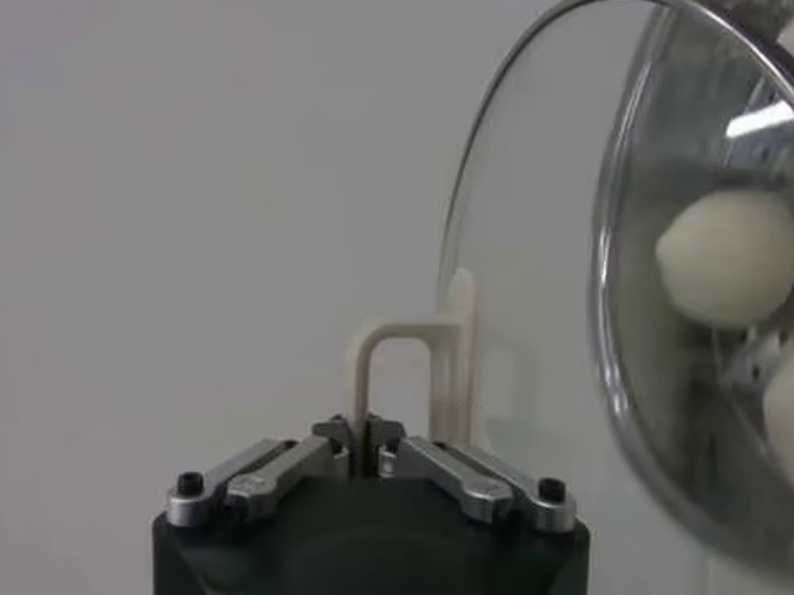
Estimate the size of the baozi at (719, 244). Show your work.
Physical size: about 6.7 cm
Edge pixels: (685, 210), (780, 304)
Size in the image = sqrt((780 - 685)^2 + (304 - 210)^2) = 134 px
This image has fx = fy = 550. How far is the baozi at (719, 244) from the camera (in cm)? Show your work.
Distance = focal length * physical size / size in the image = 550 * 6.7 / 134 = 27.5 cm
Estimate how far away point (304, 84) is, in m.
0.545
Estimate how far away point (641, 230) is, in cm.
33.8
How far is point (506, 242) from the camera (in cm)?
53.3
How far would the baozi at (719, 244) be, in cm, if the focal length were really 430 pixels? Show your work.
Distance = focal length * physical size / size in the image = 430 * 6.7 / 134 = 21.5 cm
